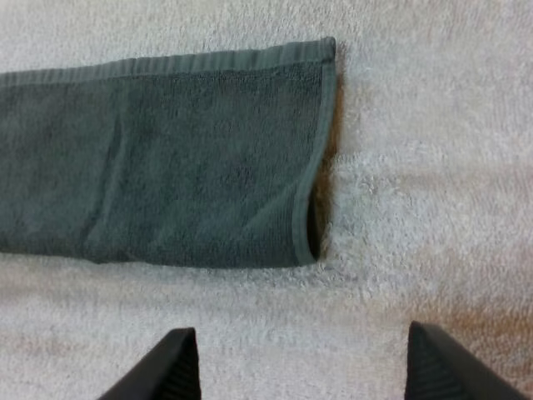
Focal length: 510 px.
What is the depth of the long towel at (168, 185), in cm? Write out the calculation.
Real span ≈ 13.9 cm
Edge pixels: (168, 57), (168, 264)
Span in pixels = 264 - 57 = 207 px
Depth = focal length · real span / span in pixels = 510 · 13.9 / 207 = 34.2 cm
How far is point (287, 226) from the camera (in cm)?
27.5
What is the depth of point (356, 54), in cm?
30.3
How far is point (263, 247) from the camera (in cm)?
28.1
